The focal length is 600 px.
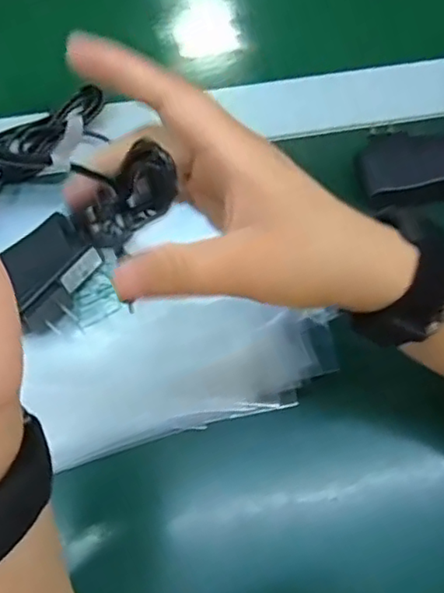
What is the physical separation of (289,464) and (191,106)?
333mm

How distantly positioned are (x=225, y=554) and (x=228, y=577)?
1.8 centimetres

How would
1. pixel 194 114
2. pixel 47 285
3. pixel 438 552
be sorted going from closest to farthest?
pixel 194 114
pixel 47 285
pixel 438 552

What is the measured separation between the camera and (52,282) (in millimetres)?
372

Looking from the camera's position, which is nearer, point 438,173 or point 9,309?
point 9,309

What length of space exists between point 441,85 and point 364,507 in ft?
1.08

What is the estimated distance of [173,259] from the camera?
22.4 cm

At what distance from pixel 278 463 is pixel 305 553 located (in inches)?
2.91

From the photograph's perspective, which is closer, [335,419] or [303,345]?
[303,345]

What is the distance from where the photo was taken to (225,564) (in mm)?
455

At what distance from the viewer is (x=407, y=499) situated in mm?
450

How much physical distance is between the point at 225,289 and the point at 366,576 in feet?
1.07

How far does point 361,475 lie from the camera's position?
466 millimetres

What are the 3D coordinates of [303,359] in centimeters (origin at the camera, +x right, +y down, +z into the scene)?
(5.1, 4.0, 37.1)

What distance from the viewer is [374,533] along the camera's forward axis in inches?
17.87

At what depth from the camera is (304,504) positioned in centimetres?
47.0

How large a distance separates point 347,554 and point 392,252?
0.30 meters

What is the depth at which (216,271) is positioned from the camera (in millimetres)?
229

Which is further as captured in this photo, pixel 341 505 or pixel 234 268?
pixel 341 505

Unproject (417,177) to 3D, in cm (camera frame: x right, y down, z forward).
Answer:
(12.9, -7.8, 39.5)

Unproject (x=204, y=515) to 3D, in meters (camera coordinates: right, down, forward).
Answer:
(-0.014, 0.175, 0.467)

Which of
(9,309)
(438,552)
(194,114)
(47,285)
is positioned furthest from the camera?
(438,552)

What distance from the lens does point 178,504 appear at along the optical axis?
46.5 centimetres
